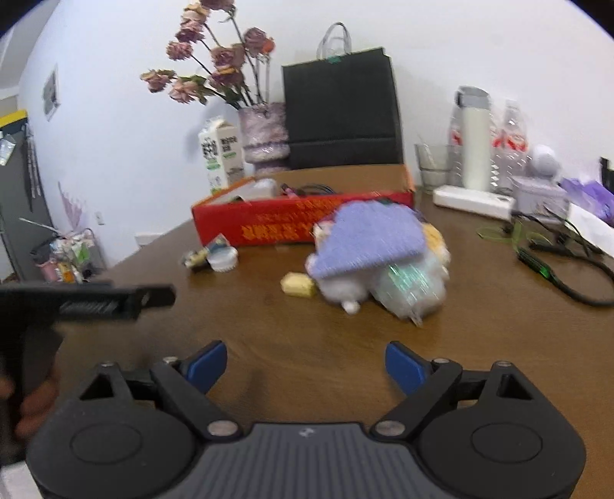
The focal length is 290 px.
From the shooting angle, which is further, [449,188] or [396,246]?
[449,188]

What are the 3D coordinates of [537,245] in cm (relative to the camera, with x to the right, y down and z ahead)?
(30.3, -4.2, 28.8)

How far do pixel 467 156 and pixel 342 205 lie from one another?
316 mm

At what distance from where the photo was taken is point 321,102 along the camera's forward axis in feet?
1.78

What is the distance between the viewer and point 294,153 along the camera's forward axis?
2.052ft

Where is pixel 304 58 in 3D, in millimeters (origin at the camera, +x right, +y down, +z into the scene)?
(-12, -556, 572)

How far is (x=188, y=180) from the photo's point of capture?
93.4cm

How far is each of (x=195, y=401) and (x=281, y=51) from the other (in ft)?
2.66

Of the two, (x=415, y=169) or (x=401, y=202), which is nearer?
(x=401, y=202)

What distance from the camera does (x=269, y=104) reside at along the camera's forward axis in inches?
22.95

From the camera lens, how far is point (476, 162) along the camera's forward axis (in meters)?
0.44

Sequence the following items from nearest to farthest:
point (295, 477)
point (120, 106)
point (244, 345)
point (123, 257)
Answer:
point (295, 477) → point (244, 345) → point (120, 106) → point (123, 257)

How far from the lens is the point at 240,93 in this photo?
22.65 inches

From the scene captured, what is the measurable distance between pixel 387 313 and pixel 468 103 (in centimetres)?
43.8

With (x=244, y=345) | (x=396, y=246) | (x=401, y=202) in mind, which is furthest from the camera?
(x=401, y=202)

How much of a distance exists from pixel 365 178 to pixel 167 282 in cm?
40.4

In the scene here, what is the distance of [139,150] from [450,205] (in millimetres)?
1157

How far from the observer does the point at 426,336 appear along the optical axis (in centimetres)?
21.1

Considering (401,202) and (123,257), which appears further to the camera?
(123,257)

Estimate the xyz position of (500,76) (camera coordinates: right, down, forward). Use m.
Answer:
(0.438, -0.457, 0.416)

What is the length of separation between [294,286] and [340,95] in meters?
0.46

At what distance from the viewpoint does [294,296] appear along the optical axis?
0.944 ft

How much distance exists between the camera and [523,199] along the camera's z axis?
14.90 inches
